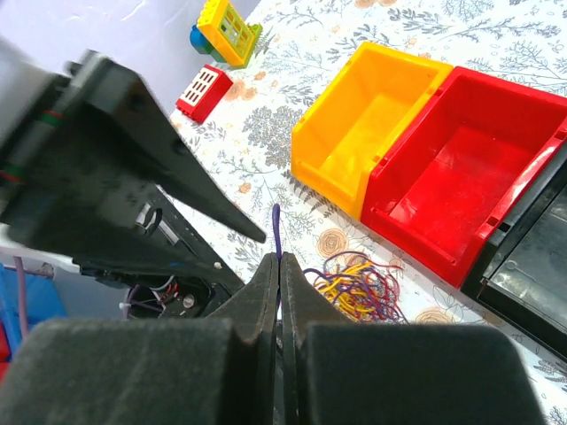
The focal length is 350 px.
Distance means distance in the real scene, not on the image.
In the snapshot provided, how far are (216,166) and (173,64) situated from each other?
28.5 centimetres

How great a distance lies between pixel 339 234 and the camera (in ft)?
1.40

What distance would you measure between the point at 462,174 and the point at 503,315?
157 millimetres

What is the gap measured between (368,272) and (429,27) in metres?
0.35

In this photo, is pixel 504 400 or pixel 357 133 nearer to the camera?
pixel 504 400

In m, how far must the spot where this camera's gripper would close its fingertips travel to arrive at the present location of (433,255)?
0.23

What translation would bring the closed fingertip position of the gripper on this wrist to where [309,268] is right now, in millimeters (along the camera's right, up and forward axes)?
(33, -45, 278)

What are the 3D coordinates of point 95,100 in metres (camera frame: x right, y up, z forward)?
(-0.074, 0.046, 0.136)

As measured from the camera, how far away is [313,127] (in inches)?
16.75

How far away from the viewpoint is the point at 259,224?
0.49 meters

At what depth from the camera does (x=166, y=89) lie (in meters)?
0.72

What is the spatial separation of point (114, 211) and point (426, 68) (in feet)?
1.12

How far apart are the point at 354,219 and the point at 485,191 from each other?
14.2 cm

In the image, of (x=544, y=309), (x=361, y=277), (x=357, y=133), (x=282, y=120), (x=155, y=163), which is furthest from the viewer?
(x=282, y=120)

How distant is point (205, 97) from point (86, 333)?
63.9cm

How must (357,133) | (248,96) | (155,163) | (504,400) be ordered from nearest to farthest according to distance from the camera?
(504,400)
(155,163)
(357,133)
(248,96)

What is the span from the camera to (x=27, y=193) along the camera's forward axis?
5.05 inches

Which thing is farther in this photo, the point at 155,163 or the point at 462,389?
the point at 155,163

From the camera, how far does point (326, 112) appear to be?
1.398ft

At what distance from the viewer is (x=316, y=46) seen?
0.57 meters

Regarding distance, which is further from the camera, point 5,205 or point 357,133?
point 357,133

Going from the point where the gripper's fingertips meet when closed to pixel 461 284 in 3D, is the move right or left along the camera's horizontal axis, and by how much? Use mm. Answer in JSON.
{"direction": "right", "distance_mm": 161}

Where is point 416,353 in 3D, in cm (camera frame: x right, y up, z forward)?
(1.2, -1.3, 3.2)

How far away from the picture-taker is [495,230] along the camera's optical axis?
275 mm

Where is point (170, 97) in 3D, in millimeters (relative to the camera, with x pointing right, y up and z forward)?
(-240, 251, 733)

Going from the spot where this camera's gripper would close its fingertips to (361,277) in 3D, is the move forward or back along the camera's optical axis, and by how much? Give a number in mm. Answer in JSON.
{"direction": "forward", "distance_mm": 243}

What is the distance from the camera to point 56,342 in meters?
0.03
